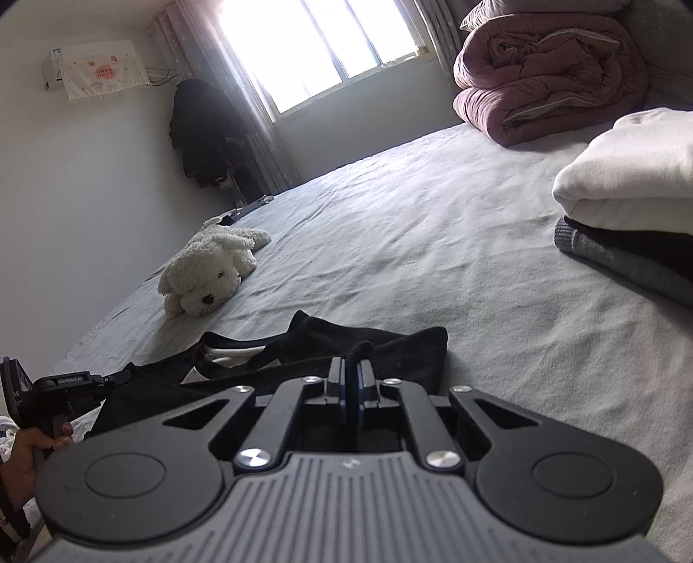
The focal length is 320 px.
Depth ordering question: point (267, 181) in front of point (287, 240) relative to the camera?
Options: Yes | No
No

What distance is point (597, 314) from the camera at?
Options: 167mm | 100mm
167mm

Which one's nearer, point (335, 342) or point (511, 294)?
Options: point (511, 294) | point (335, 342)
point (511, 294)

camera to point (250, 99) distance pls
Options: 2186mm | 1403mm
2186mm

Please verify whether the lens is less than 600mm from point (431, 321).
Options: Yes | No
Yes

